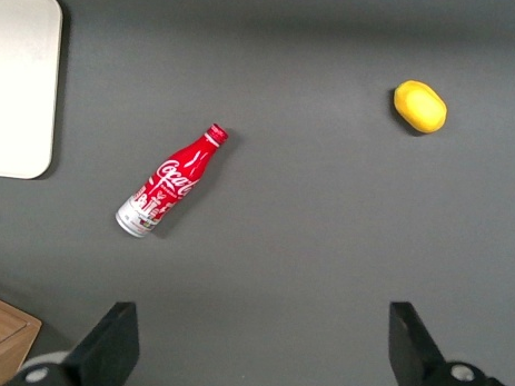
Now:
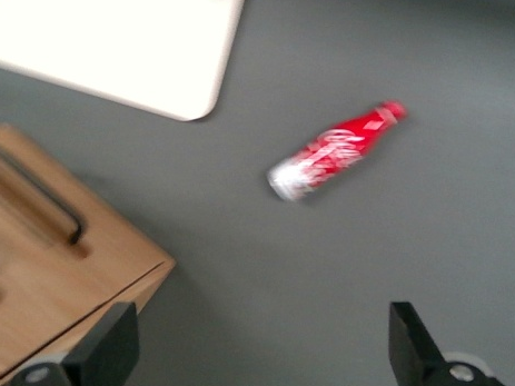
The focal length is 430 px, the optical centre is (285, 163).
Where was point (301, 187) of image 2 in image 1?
[145, 222]
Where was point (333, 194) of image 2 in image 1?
[182, 222]
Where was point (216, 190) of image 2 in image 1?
[70, 242]
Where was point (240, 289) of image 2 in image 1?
hidden
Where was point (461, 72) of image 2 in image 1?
[274, 88]
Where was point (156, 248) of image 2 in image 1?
[16, 314]
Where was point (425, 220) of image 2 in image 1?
[272, 229]
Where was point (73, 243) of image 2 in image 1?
out of view
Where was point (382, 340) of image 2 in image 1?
[259, 353]
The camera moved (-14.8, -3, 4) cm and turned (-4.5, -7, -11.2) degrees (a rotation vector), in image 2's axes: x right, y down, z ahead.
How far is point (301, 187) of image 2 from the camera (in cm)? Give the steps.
In image 1: (145, 222)
Lens distortion: small
With the camera's turn undone = (145, 222) rotated by (4.5, 7, 11.2) degrees = (196, 165)
Disparity in x = 196 - 301 = -105 px
Pixels from centre = 196 - 285 = -89 px
Depth = (focal length * move right - pixels from centre * move ahead) / disparity = (430 * (-14.8) - (-89) * 4) / (-105) = (-6364 - (-356)) / (-105) = -6008 / (-105) = 57.2 cm
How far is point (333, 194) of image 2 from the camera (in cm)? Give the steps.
In image 1: (182, 222)
Lens distortion: small
With the camera's turn undone = (182, 222) rotated by (4.5, 7, 11.2) degrees = (230, 172)
Disparity in x = 230 - 333 = -103 px
Pixels from centre = 230 - 285 = -55 px
Depth = (focal length * move right - pixels from centre * move ahead) / disparity = (430 * (-14.8) - (-55) * 4) / (-103) = (-6364 - (-220)) / (-103) = -6144 / (-103) = 59.7 cm
